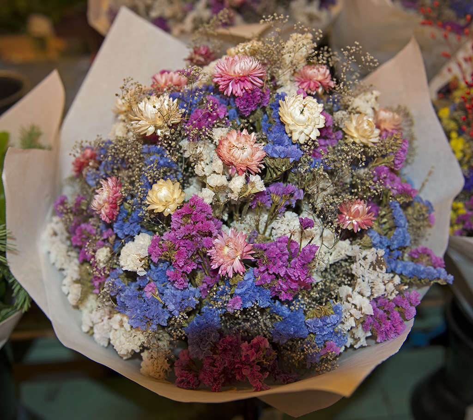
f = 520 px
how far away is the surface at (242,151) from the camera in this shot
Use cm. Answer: Around 39.6 cm.
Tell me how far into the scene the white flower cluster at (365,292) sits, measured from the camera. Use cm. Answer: Around 43.1 cm.
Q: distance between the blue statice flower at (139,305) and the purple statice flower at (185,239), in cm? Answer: Around 6.9 cm.
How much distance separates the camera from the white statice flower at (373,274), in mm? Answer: Around 434 mm.
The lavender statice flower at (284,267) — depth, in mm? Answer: Around 406 mm.
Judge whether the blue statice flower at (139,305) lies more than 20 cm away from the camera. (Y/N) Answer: Y.
